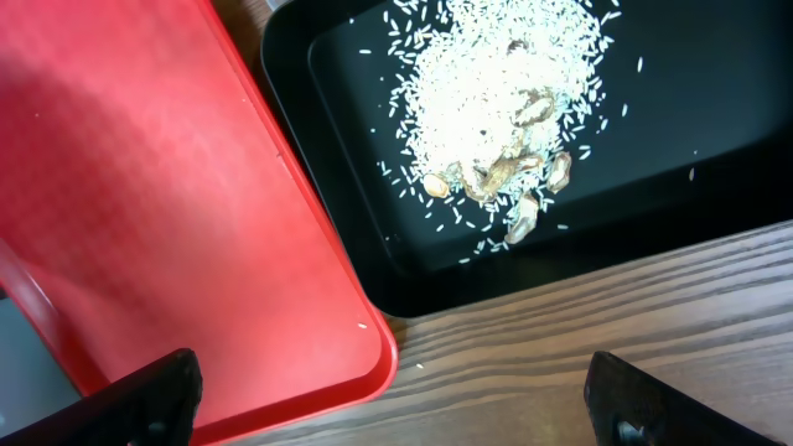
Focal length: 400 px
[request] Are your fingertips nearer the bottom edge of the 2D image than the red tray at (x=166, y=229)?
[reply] yes
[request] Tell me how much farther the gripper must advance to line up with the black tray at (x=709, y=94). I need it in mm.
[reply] ~149 millimetres
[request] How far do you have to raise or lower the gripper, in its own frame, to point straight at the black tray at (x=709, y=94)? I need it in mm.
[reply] up 45 millimetres
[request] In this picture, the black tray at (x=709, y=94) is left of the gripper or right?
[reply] right
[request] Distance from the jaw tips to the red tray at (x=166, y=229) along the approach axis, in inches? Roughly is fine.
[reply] ~8 inches
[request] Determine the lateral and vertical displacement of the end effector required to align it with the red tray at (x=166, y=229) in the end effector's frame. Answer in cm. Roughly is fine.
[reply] left 17 centimetres and down 6 centimetres
